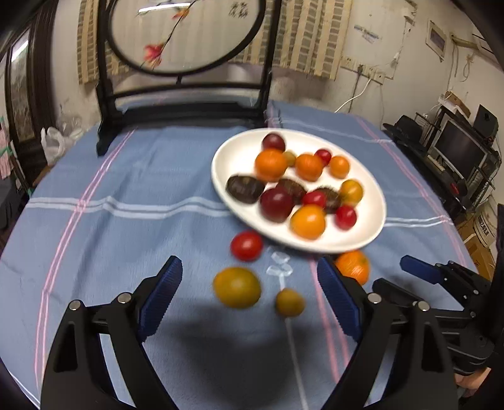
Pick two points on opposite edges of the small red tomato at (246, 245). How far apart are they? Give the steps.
Real size ≈ 3.1 cm
Opposite edges: (236, 235), (258, 257)
Size in the image = √((258 - 236)² + (257 - 235)²) = 31 px
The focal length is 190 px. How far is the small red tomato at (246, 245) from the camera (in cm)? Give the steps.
Distance from the camera = focal length · real size / size in the image = 190 · 3.1 / 31 = 19.0 cm
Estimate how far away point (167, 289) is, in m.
0.089
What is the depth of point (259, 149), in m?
0.321
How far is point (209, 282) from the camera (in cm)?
17.2
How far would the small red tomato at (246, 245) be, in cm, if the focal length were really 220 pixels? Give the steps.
Distance from the camera = focal length · real size / size in the image = 220 · 3.1 / 31 = 22.0 cm
